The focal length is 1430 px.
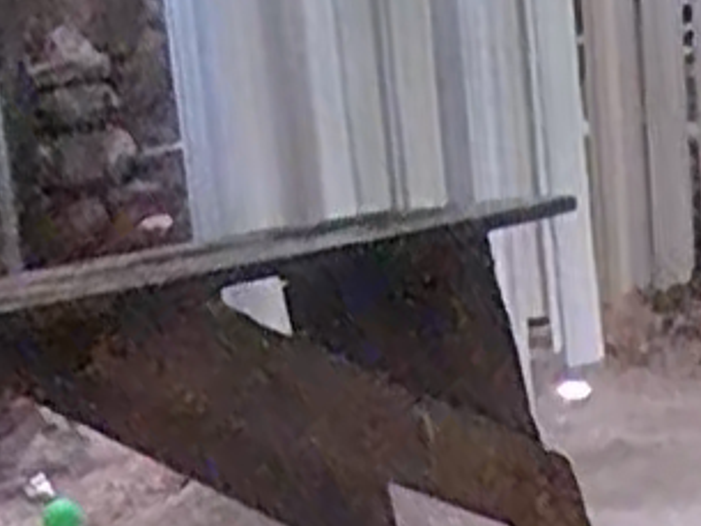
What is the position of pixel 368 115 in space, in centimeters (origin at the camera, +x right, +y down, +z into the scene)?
(3.4, -25.2, 251.5)

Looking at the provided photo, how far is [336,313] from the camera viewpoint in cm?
158.2

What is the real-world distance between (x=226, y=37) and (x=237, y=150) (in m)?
0.227

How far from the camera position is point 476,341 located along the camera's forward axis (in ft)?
5.507

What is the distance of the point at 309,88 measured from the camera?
2.651 m

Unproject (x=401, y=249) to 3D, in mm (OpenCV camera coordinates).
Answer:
(56, -15, 1573)

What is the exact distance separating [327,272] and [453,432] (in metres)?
0.293

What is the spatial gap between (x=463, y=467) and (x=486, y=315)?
0.192 metres

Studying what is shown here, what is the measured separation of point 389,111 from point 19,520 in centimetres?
95.8

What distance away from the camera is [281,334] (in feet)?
5.049

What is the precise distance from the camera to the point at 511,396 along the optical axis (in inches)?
66.95

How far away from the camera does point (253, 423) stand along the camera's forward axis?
5.144 ft

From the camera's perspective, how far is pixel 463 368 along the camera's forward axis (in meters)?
1.692

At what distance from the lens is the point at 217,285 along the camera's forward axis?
1.436m

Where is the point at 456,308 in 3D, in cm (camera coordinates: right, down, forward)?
(12.3, 5.3, 165.5)

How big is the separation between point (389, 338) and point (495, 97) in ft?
3.202

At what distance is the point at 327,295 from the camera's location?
1.556 meters
